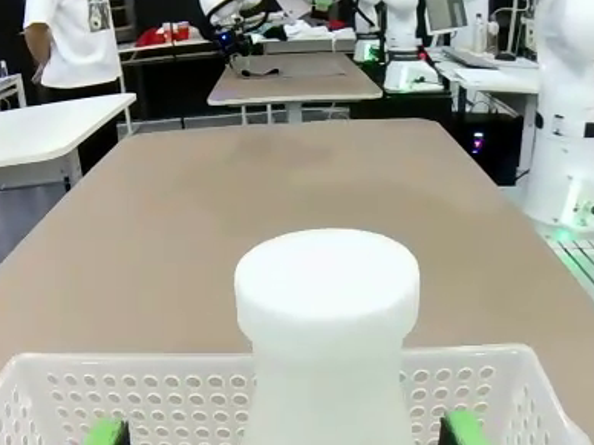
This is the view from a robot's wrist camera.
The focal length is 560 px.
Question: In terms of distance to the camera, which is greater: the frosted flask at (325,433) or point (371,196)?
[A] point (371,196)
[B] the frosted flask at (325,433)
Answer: [A] point (371,196)

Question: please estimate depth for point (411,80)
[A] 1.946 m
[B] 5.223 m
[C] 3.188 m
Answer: [A] 1.946 m

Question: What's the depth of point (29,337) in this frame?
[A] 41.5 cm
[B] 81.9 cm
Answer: [A] 41.5 cm

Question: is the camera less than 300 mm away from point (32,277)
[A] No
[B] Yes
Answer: [A] No

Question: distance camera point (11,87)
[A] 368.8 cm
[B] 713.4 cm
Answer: [A] 368.8 cm

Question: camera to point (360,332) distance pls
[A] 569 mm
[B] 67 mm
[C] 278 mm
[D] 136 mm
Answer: [D] 136 mm

